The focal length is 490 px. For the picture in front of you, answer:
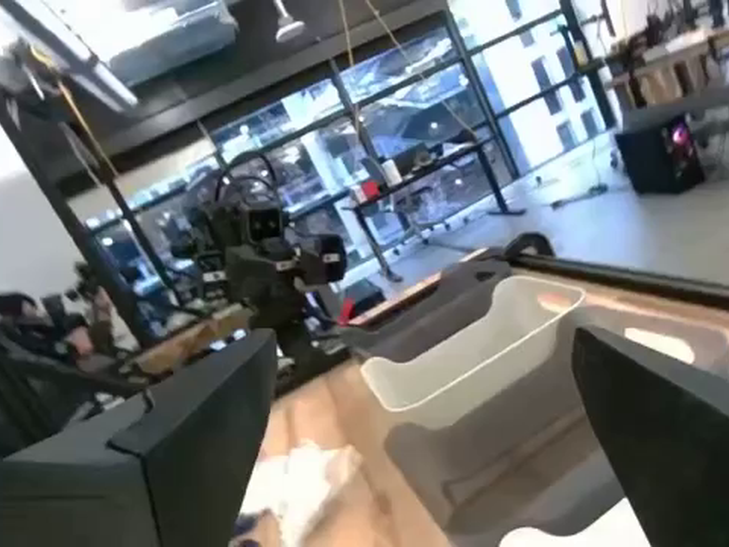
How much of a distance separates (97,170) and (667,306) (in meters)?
4.248

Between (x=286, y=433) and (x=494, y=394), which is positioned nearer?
(x=494, y=394)

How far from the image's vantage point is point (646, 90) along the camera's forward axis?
3.411 m

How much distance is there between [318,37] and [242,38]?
0.602 m

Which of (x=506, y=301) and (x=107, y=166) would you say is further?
(x=107, y=166)

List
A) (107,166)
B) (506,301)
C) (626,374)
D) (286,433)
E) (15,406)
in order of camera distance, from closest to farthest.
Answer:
(626,374) < (506,301) < (286,433) < (15,406) < (107,166)

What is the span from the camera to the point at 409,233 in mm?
4305

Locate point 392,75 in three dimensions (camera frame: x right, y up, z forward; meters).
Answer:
(0.240, 1.669, 4.150)

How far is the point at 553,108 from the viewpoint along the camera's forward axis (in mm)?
4289

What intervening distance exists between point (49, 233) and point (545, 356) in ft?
8.675

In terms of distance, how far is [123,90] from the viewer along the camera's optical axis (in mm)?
3731

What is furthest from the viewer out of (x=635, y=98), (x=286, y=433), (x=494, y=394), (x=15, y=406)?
(x=635, y=98)

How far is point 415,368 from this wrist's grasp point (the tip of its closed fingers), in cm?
41.0

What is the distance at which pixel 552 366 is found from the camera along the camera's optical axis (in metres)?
0.385

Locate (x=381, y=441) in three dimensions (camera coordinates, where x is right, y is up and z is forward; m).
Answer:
(0.018, -0.172, 0.508)

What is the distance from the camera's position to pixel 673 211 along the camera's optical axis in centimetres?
305.3

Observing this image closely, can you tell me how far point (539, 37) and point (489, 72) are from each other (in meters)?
0.544

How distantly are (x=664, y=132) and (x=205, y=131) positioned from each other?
3387 mm

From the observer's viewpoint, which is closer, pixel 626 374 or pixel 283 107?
pixel 626 374

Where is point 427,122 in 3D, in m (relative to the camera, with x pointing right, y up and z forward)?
(0.545, 1.299, 4.230)

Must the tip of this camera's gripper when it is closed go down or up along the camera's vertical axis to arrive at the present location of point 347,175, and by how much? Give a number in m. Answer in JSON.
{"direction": "up", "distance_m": 0.850}

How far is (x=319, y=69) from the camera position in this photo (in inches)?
161.00

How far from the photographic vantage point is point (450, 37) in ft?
13.584

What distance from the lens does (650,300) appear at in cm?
50.3

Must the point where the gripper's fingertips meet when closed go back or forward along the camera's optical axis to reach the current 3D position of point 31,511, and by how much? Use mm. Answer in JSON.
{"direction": "back", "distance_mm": 65}

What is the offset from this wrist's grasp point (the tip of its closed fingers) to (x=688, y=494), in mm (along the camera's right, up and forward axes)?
(32, -15, -38)

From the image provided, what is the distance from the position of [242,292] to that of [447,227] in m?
3.982
